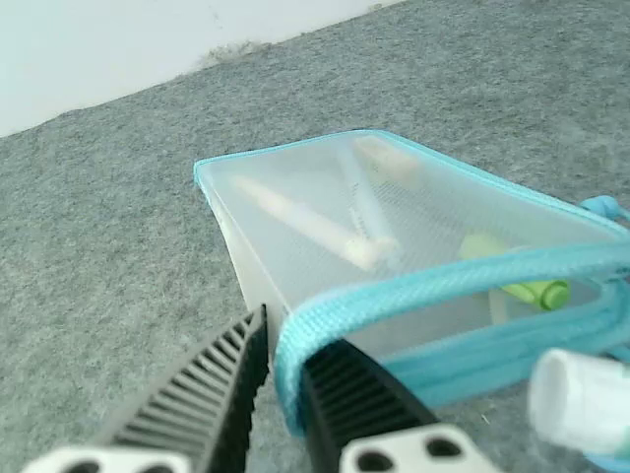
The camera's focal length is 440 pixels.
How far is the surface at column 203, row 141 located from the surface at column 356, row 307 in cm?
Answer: They're about 28.2 centimetres apart.
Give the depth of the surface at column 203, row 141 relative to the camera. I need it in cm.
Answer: It's about 35.0 centimetres away.
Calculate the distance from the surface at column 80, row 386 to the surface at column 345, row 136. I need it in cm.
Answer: I get 21.6 centimetres.
